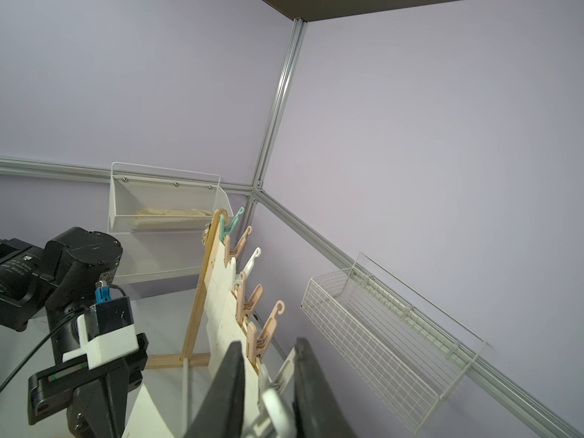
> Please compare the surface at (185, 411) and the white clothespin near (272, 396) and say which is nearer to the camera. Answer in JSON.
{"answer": "white clothespin near (272, 396)"}
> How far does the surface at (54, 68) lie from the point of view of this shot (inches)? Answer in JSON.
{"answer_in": 18.8}
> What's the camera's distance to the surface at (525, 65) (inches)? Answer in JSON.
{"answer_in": 17.1}
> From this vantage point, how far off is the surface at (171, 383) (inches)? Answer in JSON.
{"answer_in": 24.0}
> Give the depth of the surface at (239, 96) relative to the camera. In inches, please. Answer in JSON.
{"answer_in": 30.3}
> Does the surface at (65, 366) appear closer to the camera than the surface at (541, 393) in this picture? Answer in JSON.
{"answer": true}
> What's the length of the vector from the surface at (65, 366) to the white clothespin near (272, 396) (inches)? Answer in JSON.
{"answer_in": 10.6}
